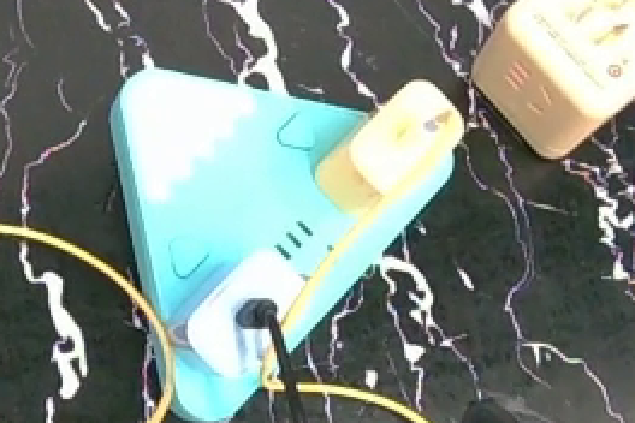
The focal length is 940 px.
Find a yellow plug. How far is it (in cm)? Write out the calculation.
Location: (405, 138)
Edges: (334, 203), (448, 99)
Span in the image = √((448 - 334)² + (203 - 99)²) = 154 px
Real span ≈ 5.6 cm
Depth = focal length · real span / span in the image = 940 · 5.6 / 154 = 34.2 cm
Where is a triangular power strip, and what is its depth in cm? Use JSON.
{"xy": [217, 155], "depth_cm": 35.5}
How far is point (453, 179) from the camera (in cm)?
40.5
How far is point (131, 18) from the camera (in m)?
0.415
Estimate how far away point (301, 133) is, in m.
0.363
